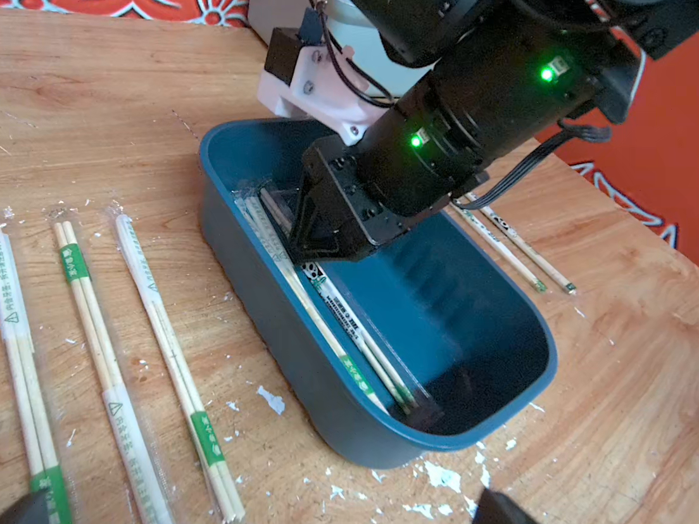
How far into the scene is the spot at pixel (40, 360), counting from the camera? 194 mm
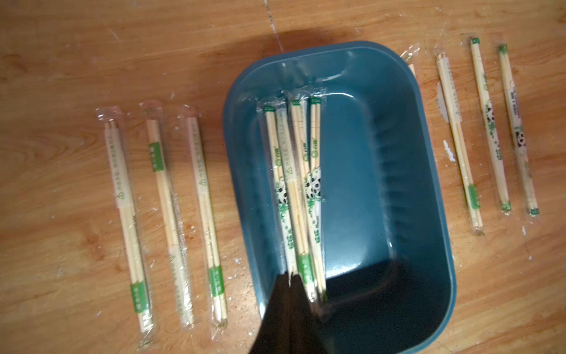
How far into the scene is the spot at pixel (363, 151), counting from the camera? 222 mm
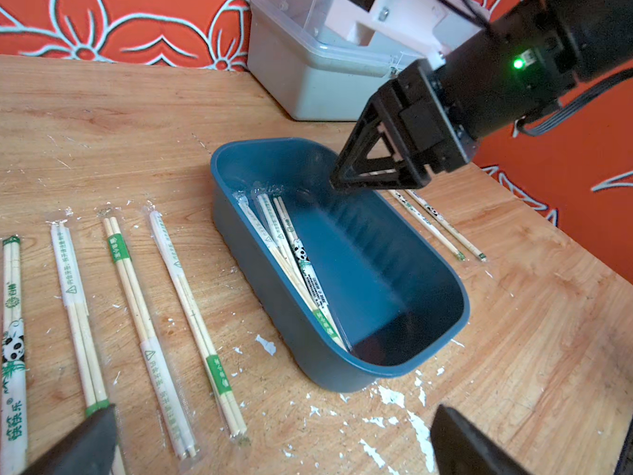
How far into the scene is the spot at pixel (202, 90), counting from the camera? 484 mm
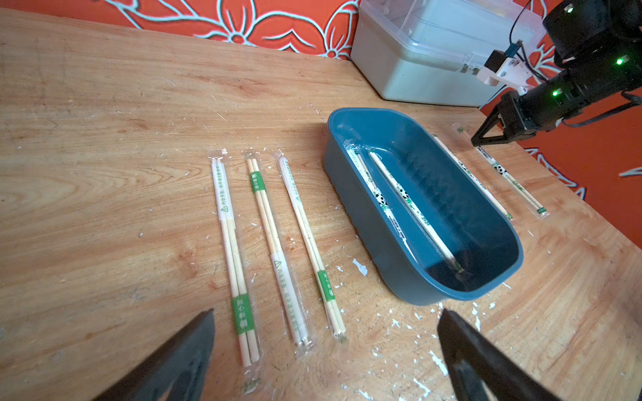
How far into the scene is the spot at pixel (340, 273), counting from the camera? 229 mm
